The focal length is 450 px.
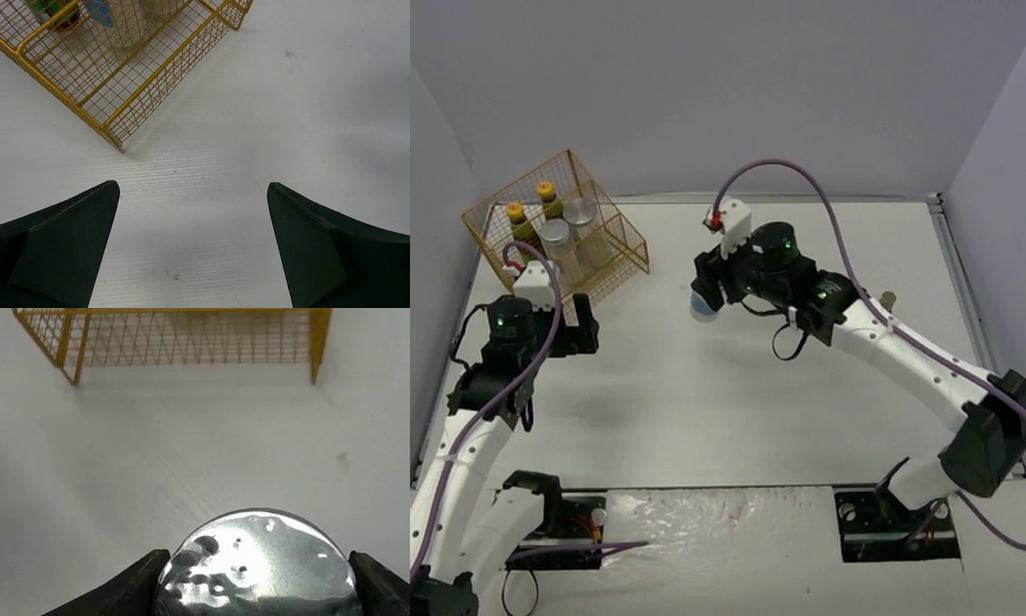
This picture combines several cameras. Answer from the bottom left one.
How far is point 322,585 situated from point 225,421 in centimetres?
36.7

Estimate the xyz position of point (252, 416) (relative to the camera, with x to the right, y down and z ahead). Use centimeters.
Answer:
(5.0, -4.7, 46.8)

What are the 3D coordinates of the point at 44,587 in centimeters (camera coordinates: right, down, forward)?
(-14.8, 11.7, 42.5)

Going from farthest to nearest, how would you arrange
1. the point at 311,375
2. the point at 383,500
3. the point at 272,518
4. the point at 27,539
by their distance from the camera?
1. the point at 311,375
2. the point at 27,539
3. the point at 383,500
4. the point at 272,518

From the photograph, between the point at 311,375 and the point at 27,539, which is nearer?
the point at 27,539

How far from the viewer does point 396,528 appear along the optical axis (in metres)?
0.399

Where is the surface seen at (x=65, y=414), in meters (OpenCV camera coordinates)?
(-0.148, -0.050, 0.500)

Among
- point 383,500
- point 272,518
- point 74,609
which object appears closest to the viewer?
point 74,609

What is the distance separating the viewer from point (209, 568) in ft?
0.386

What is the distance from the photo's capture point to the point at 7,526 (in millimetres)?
456

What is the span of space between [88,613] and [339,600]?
6.1 centimetres

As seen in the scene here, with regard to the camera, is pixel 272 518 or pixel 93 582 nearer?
pixel 272 518

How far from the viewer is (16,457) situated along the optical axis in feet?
1.596

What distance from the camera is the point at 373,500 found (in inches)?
16.26

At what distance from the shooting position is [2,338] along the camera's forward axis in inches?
21.86

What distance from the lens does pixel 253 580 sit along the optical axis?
113 millimetres

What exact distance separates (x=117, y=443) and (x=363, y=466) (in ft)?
0.824

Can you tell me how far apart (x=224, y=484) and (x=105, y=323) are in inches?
9.74

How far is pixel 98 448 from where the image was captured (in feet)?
1.566

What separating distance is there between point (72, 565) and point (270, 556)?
35.2 cm

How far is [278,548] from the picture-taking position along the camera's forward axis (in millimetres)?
116

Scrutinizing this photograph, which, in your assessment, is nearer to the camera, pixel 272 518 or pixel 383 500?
pixel 272 518

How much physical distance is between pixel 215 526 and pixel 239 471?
1.058 ft
